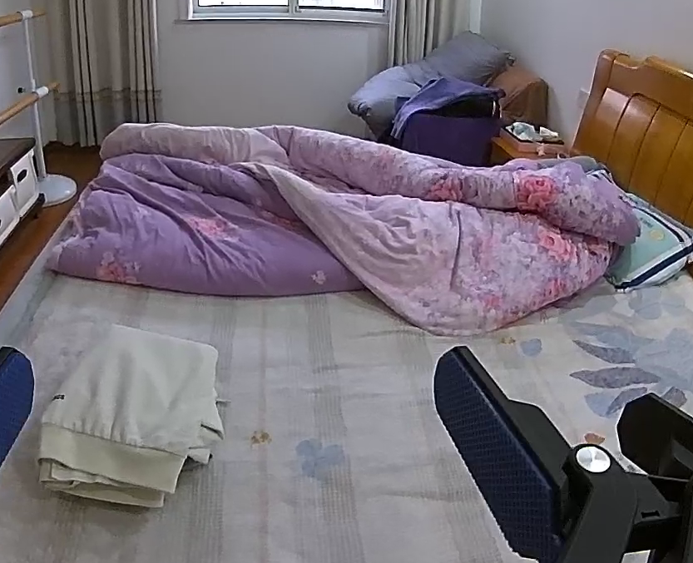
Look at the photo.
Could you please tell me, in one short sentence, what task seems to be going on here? A gripper seems to be folding or handling a pale garment on a bed.
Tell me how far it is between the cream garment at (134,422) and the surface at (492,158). 2.383 meters
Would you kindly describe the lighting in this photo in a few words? Soft, fairly even indoor light.
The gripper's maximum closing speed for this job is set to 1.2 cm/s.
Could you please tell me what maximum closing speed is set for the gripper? 1.2 cm/s
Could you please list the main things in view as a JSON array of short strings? ["bed", "folded cream garment", "purple floral quilt", "pillow", "wooden headboard", "window", "curtains", "grey bundle", "purple cloth", "white stand with wooden rails", "gripper fingers"]
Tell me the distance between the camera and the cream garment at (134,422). 0.723 meters
